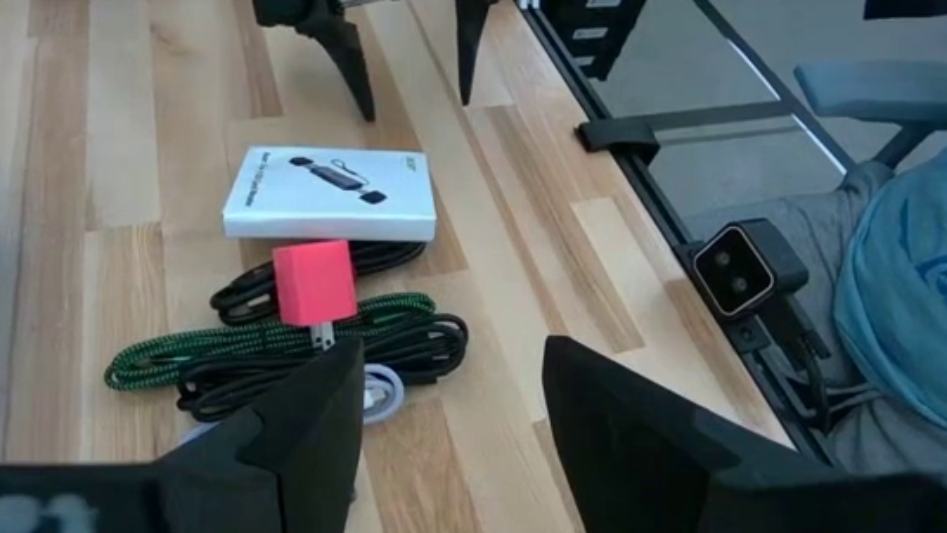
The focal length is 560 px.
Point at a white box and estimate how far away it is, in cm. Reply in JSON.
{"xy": [310, 191], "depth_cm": 32.4}
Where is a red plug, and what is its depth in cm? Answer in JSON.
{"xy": [314, 276], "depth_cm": 27.2}
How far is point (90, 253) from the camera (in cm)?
32.5
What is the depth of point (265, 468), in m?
0.059
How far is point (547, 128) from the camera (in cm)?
43.0
